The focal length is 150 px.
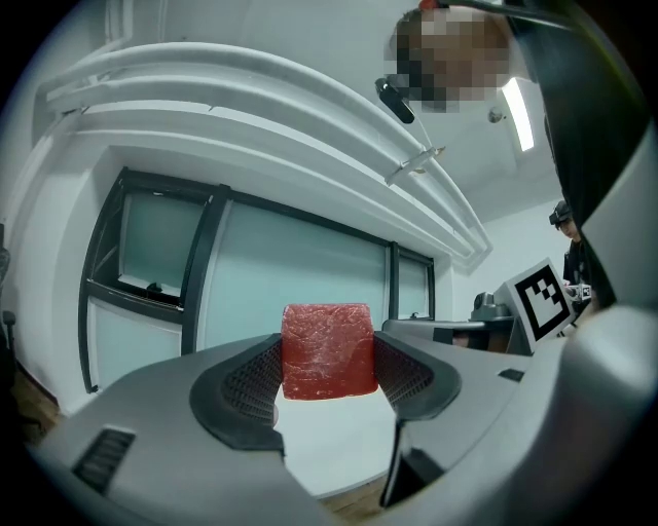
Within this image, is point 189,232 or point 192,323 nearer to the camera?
point 192,323

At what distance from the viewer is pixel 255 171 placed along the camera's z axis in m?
0.77

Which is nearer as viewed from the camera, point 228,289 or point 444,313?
point 228,289

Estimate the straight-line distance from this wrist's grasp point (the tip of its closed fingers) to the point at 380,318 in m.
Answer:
1.51

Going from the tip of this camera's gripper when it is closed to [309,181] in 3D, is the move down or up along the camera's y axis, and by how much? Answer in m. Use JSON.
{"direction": "up", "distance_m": 0.575}

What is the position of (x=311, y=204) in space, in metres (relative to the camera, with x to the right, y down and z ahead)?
(-0.125, -0.420, 1.090)

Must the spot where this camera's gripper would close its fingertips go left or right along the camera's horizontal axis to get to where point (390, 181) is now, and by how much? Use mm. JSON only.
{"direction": "right", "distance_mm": 432}

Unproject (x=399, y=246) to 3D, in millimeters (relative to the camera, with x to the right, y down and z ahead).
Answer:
(796, -182, 1643)

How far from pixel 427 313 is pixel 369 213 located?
1.60m

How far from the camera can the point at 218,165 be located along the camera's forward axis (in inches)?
27.76

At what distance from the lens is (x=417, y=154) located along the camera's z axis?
0.75 metres

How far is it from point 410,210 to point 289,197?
1081mm

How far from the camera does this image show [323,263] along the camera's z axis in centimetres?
124.3

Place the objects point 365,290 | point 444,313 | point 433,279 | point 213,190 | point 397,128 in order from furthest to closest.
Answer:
point 433,279
point 444,313
point 365,290
point 213,190
point 397,128

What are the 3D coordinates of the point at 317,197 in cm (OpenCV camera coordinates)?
(-7.4, -43.7, 100.1)

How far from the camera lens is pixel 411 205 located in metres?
1.26

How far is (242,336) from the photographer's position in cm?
87.9

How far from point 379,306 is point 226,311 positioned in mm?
1305

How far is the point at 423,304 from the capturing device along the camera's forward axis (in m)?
1.81

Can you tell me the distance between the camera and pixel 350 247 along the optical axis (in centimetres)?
139.9

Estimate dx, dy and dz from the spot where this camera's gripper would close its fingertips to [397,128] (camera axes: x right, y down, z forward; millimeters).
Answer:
(357, -760, 521)

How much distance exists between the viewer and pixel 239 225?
3.218ft

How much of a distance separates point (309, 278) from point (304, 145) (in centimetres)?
91.9

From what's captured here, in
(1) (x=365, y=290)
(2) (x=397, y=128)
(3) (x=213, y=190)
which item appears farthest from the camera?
(1) (x=365, y=290)

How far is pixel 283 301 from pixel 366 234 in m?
0.96

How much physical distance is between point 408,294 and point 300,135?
6.065 feet

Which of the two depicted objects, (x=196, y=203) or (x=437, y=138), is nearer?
(x=196, y=203)
